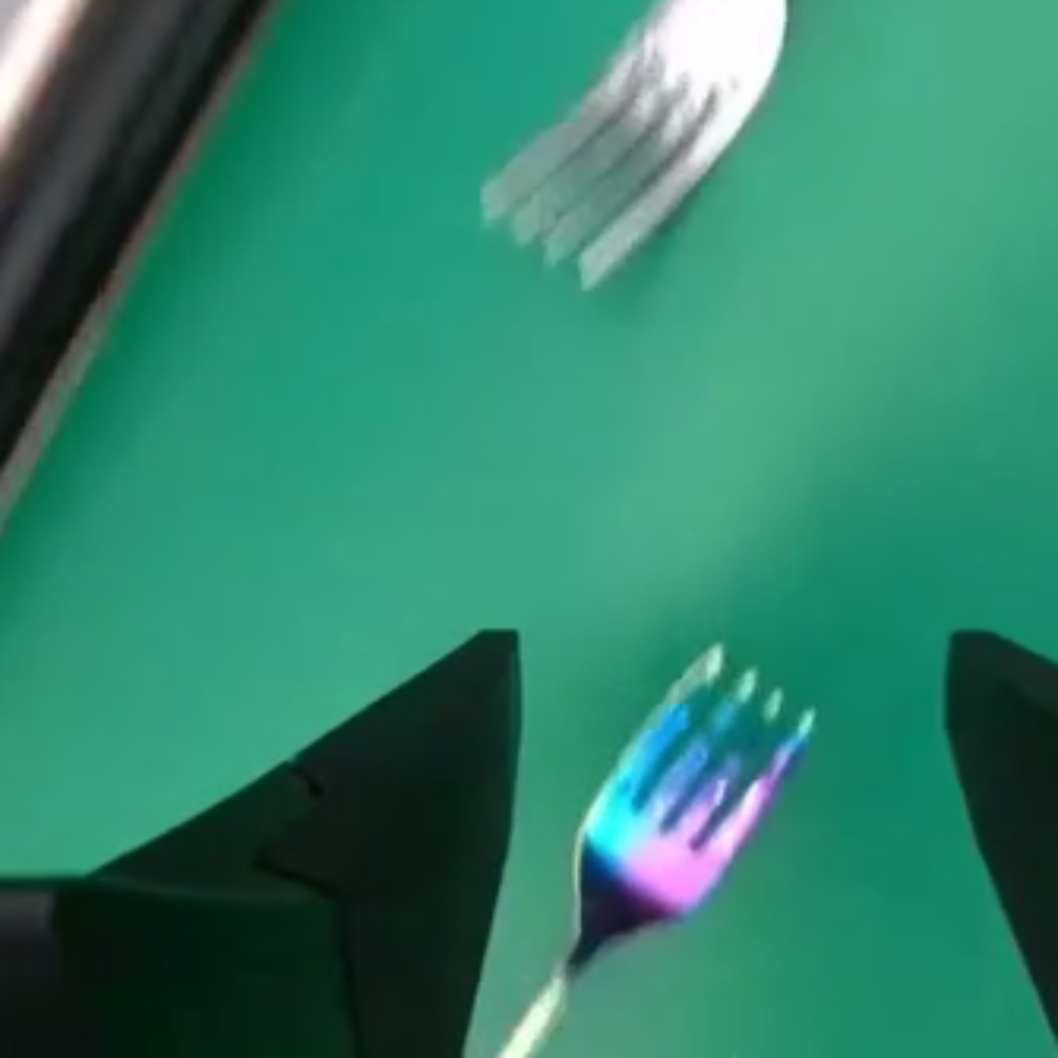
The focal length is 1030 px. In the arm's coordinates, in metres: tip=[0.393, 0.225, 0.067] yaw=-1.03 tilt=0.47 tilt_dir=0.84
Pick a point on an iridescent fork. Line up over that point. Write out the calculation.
Iridescent fork: at (680, 797)
Where the gripper would land: (760, 652)
Error right in the picture ≈ -0.014 m
Error up in the picture ≈ -0.025 m
Picture right, in the arm's axes = (cos(yaw), sin(yaw)) = (cos(-1.03), sin(-1.03)) = (0.515, -0.857)
Picture up, in the arm's axes = (-sin(yaw), cos(yaw)) = (0.857, 0.515)
Move = error right × picture right + error up × picture up = -0.014 × (0.515, -0.857) + (-0.025) × (0.857, 0.515) = (-0.029, -0.001) m
Goal = tip + move = (0.393, 0.225) + (-0.029, -0.001) = (0.364, 0.224) m
Distance to move = √((-0.029)² + (-0.001)²) = 0.029 m
Already lined up (within 0.02 m)? 0.029 ≥ 0.02, so no
